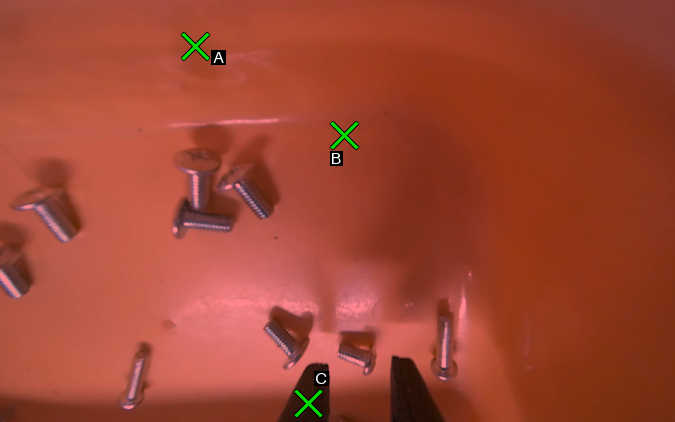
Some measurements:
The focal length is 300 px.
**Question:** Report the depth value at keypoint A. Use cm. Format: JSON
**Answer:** {"result_cm": 8.2}

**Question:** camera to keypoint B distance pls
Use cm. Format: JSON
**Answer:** {"result_cm": 8.5}

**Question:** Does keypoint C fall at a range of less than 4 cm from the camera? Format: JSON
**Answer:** {"result": false}

